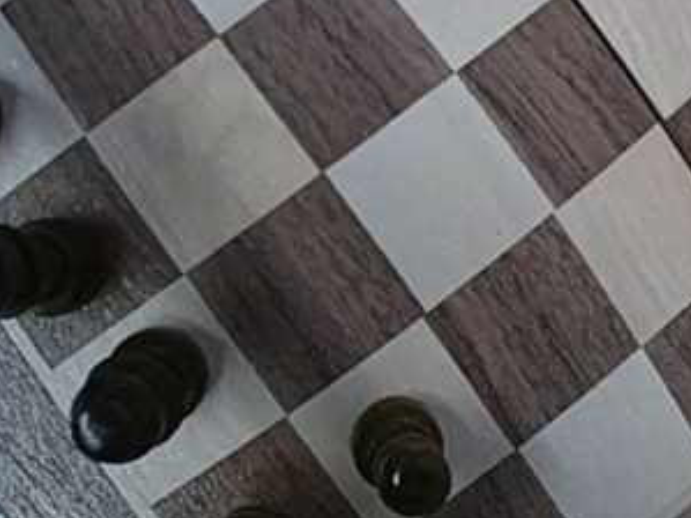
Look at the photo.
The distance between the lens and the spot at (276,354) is 13.6 cm.
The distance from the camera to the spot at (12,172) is 13.2 cm.
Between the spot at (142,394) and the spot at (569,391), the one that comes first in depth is the spot at (142,394).
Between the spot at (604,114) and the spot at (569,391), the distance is 5.1 cm.
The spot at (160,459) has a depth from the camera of 13.5 cm.
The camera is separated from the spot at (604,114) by 14.0 cm.
